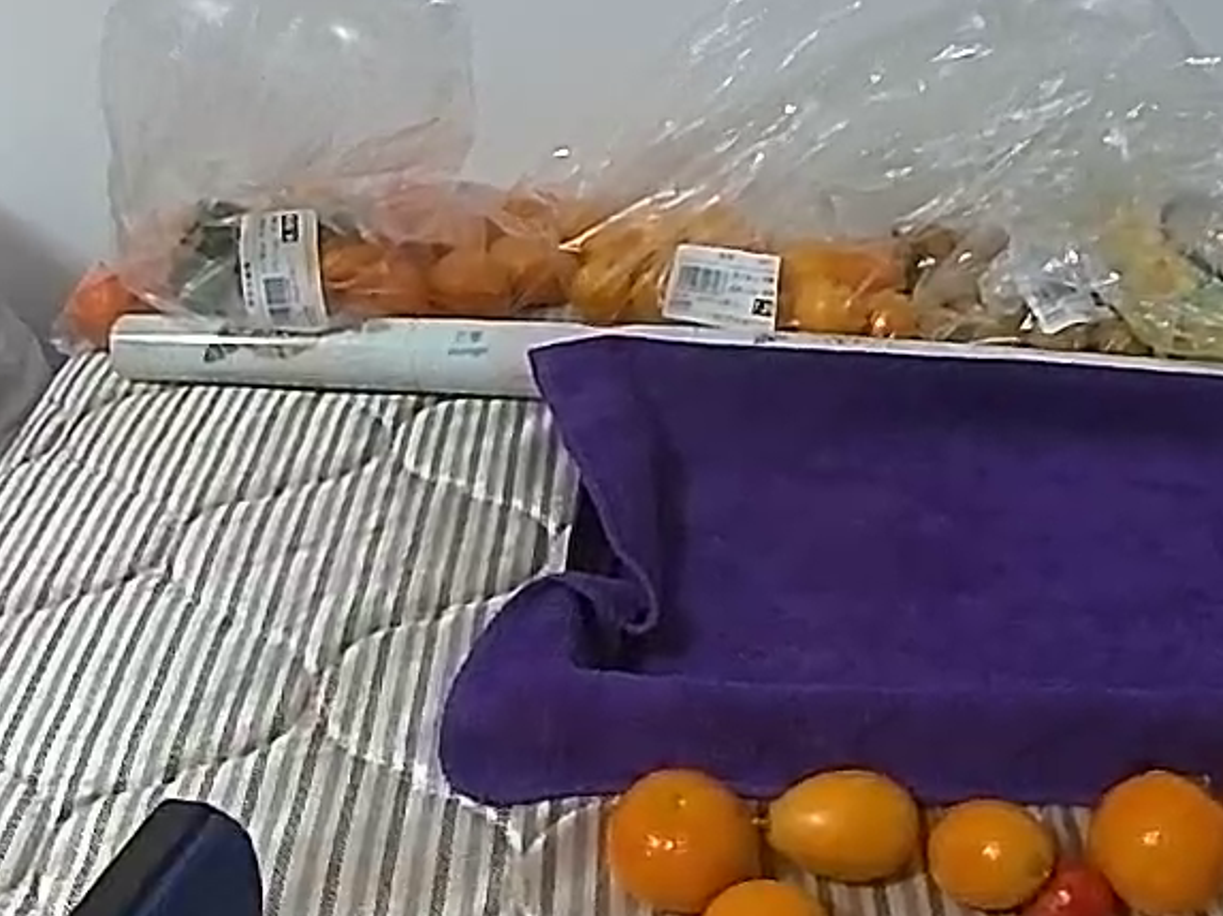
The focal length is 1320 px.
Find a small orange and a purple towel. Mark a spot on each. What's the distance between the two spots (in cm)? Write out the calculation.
Small orange: at (684, 840), depth ≈ 34.1 cm
Purple towel: at (1040, 579), depth ≈ 48.5 cm
Difference in the image plane ≈ 13.2 cm
Depth difference = 48.5 - 34.1 = 14.4 cm
Straight-line distance = √(difference in the image plane² + depth difference²) = √(13.2² + 14.4²) = 19.5 cm
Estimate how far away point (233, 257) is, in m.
0.524
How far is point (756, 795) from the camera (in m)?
0.385
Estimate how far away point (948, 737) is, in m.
0.381
